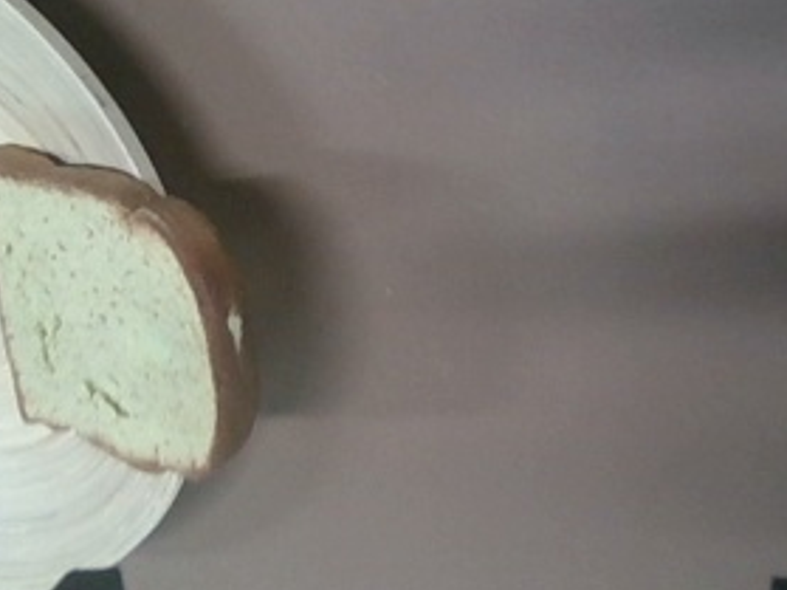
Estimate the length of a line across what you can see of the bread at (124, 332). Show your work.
True size ≈ 11.3 cm
Edge pixels: (84, 168), (159, 470)
Apparent size = sqrt((159 - 84)^2 + (470 - 168)^2) = 311 px
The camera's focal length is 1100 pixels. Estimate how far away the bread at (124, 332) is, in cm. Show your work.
Depth = focal length * true size / apparent size = 1100 * 11.3 / 311 = 40.0 cm
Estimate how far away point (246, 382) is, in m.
0.370
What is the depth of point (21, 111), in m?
0.415
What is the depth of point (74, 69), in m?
0.375
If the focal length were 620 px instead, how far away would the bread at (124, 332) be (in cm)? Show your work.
Depth = focal length * true size / apparent size = 620 * 11.3 / 311 = 22.5 cm
